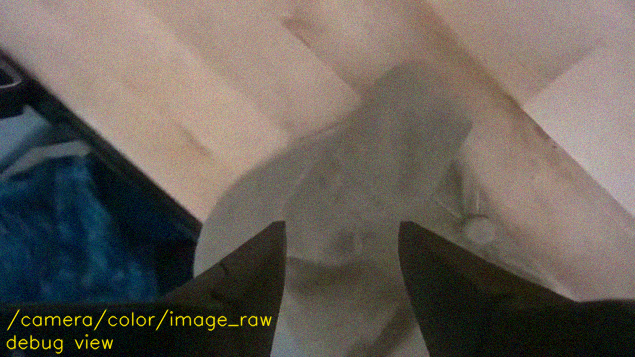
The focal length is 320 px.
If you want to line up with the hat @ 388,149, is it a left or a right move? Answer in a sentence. It's right for the hat @ 388,149.
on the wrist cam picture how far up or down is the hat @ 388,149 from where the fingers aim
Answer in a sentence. Moving 12 millimeters up aligns it.
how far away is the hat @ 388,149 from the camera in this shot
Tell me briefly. Close to 167 millimeters.
